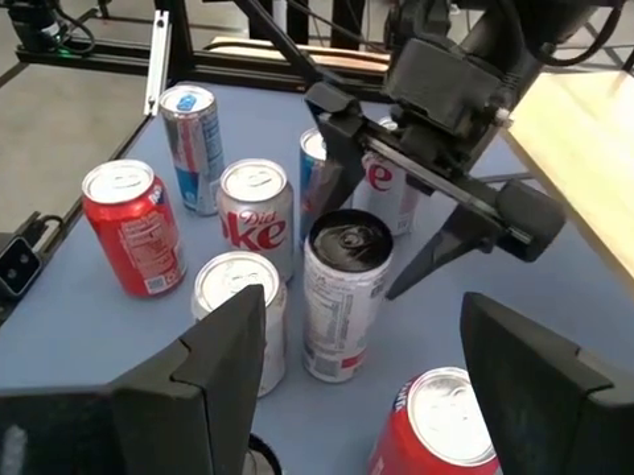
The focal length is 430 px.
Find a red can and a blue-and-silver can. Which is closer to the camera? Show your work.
Red can: pixel (126, 197), depth: about 33.6 cm
Blue-and-silver can: pixel (186, 100), depth: about 41.7 cm
Compare the depths: 33.6 < 41.7
Answer: red can
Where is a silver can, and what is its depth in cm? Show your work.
Position in the image: (254, 191)
Edges: (221, 221), (293, 218)
Span in pixels = sqrt((293 - 221)^2 + (221 - 218)^2) = 72 px
Real span: about 6.0 cm
Distance = focal length * real span / span in pixels = 430 * 6.0 / 72 = 35.8 cm
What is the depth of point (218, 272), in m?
0.290
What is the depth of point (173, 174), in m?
0.546
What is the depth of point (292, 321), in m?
0.407
